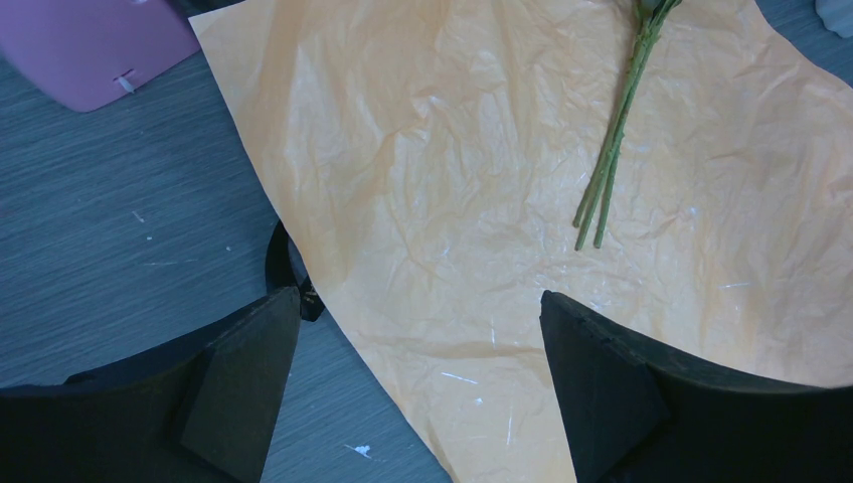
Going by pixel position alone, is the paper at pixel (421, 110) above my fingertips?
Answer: Yes.
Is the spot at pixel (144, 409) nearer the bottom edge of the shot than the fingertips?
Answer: Yes.
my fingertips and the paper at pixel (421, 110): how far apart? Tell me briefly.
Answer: Something like 21.2 centimetres.
